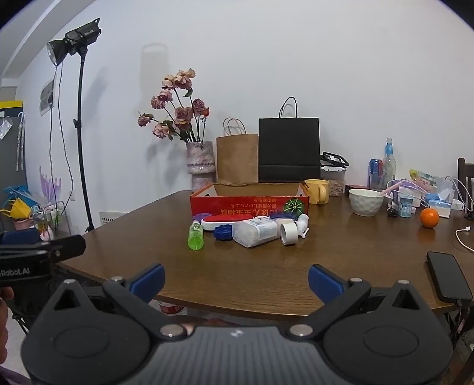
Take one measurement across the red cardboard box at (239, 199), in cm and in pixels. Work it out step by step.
Actual size ≈ 32.9 cm
Endpoints: (190, 200), (308, 199)
Apparent size = √((308 - 190)² + (200 - 199)²) = 118 px
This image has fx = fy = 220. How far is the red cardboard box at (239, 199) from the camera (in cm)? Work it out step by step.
Depth = focal length × actual size / apparent size = 220 × 32.9 / 118 = 61.3 cm
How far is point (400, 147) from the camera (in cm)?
79.3
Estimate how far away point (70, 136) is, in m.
1.327
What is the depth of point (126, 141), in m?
1.187
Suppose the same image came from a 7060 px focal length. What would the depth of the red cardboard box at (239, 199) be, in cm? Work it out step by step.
Depth = focal length × actual size / apparent size = 7060 × 32.9 / 118 = 1968.4 cm
